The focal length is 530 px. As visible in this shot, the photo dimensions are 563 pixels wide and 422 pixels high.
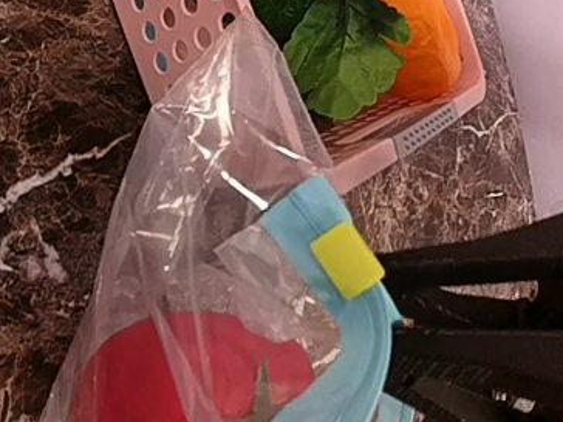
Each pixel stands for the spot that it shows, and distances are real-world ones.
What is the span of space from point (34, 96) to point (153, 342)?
127 millimetres

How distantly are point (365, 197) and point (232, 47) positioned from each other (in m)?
0.208

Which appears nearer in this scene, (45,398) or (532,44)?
(45,398)

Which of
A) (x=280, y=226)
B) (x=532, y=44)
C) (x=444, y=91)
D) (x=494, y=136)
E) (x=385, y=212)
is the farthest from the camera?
(x=532, y=44)

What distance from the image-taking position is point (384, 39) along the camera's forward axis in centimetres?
26.4

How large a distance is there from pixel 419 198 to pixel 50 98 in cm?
29.5

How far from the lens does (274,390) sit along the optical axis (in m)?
0.117

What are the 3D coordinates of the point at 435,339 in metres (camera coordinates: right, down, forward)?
(0.036, 0.029, 0.117)

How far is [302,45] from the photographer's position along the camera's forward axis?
0.860ft

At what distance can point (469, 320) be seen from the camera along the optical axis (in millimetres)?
133

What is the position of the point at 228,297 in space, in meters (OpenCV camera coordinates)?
(-0.013, 0.021, 0.126)

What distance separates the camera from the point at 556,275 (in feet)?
0.396

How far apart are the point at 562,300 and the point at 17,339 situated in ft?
0.617

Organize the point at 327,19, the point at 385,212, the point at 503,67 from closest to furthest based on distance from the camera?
the point at 327,19
the point at 385,212
the point at 503,67

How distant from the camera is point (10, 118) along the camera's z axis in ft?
0.621

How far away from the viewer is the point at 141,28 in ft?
0.709

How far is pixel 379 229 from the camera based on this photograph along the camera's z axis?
0.365 m

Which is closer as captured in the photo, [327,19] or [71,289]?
[71,289]

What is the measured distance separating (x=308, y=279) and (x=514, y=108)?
61.0cm

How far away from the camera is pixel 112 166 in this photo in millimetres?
222

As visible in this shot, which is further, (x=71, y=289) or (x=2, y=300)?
(x=71, y=289)

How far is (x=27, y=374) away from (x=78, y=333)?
2.7cm

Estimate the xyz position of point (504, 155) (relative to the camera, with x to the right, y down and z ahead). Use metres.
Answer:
(0.259, -0.065, 0.577)
